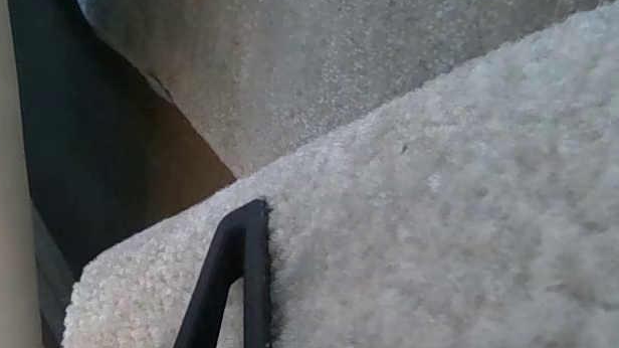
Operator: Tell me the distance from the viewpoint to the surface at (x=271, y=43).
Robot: 13.0 inches.
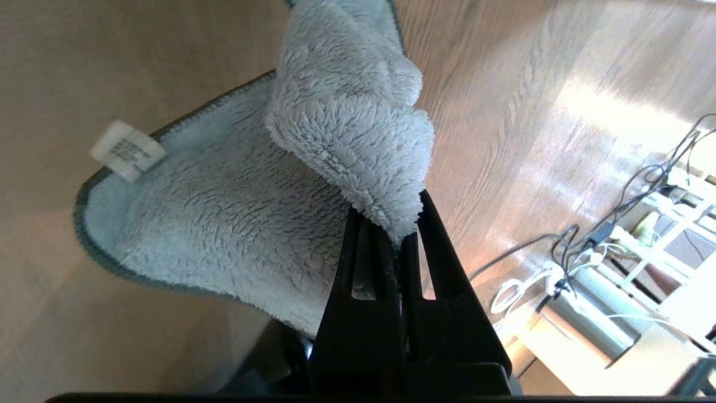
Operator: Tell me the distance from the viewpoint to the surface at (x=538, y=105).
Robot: 20.0 inches.
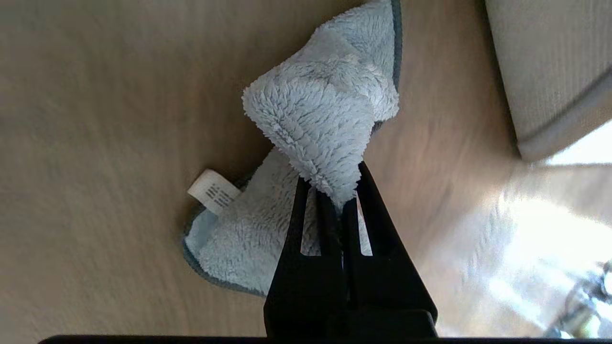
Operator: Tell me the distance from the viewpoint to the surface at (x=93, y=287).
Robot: 6.9 inches.
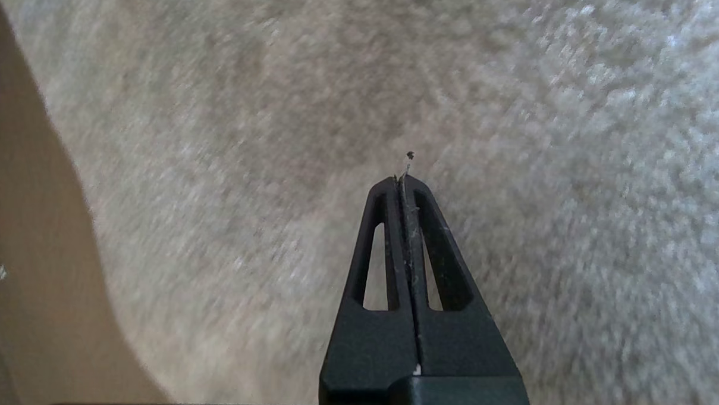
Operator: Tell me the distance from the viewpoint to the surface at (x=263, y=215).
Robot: 7.1 inches.
